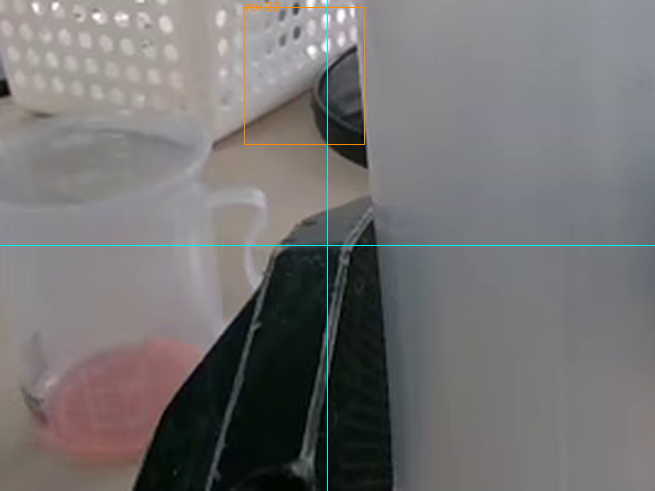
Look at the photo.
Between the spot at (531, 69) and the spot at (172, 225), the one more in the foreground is the spot at (531, 69).
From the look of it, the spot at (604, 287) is 3.1 inches from the camera.
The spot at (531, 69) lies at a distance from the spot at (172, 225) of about 8.4 inches.
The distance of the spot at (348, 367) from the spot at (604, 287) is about 0.9 inches.
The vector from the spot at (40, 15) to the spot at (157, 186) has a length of 11.0 inches.
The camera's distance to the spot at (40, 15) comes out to 20.0 inches.
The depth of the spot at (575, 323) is 3.1 inches.
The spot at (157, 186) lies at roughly 10.7 inches from the camera.
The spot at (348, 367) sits 3.0 inches from the camera.
